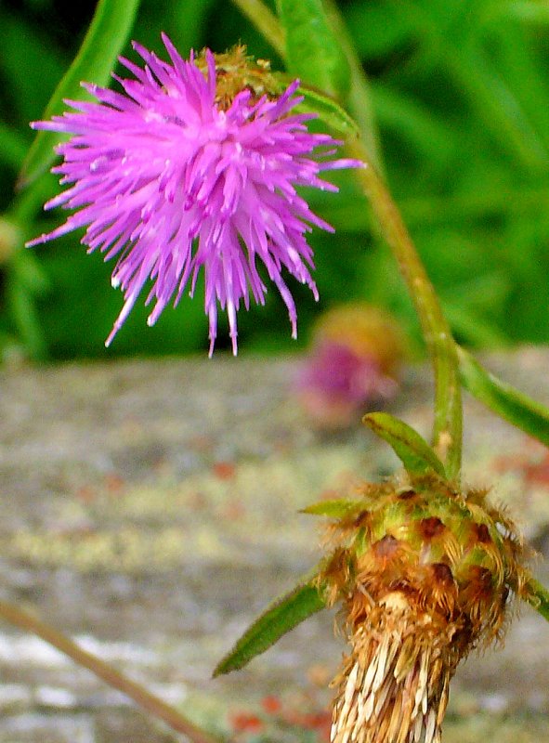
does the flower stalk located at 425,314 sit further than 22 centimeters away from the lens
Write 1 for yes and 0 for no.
0
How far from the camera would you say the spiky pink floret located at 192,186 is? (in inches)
5.0 inches
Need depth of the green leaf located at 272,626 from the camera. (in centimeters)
12.4 centimeters
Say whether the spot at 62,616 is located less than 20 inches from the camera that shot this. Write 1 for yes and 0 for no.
1
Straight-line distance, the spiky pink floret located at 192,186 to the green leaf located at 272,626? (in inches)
1.5 inches
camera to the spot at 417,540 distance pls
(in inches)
4.7 inches
